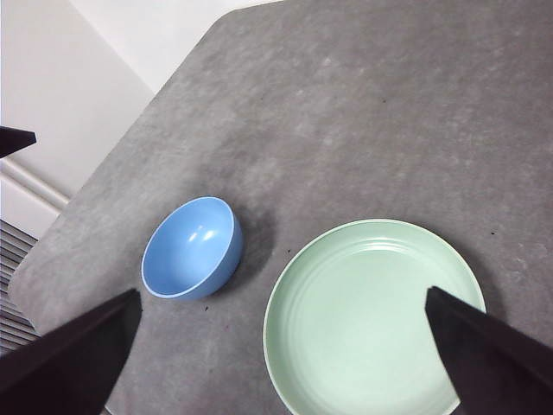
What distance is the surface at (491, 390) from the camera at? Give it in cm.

9.0

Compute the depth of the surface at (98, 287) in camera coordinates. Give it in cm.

59.3

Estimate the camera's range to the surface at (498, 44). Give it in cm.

48.3

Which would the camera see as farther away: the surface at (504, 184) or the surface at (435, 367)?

surface at (504, 184)

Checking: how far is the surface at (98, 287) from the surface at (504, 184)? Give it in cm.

55.6

